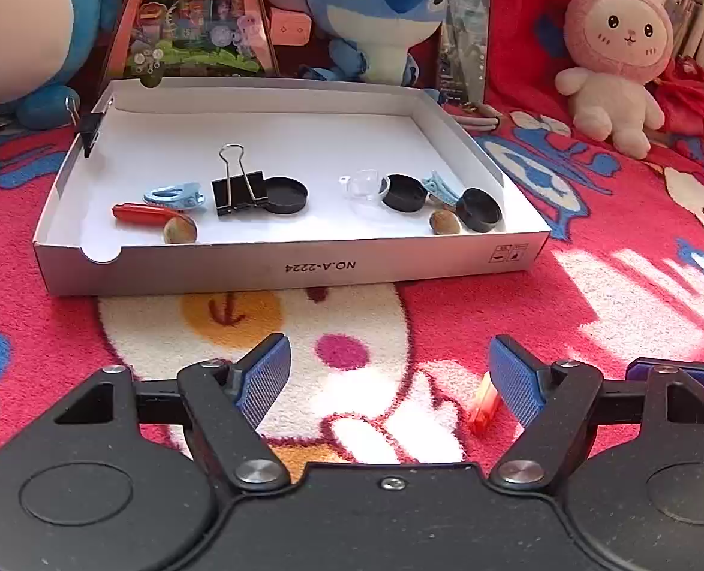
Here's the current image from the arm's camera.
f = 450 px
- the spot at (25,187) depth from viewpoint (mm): 249
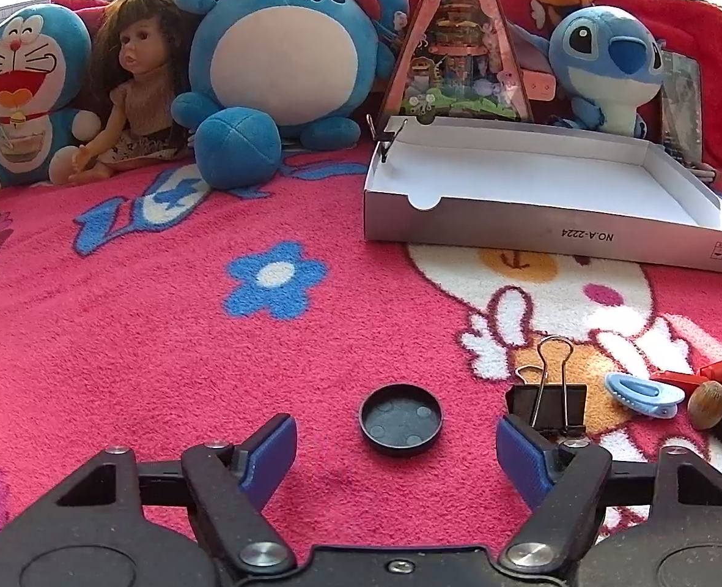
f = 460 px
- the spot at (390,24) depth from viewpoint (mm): 444
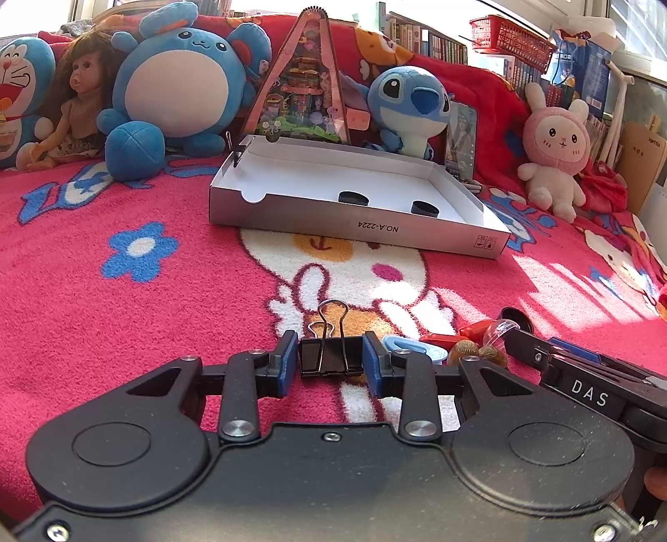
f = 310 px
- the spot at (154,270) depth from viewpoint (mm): 197
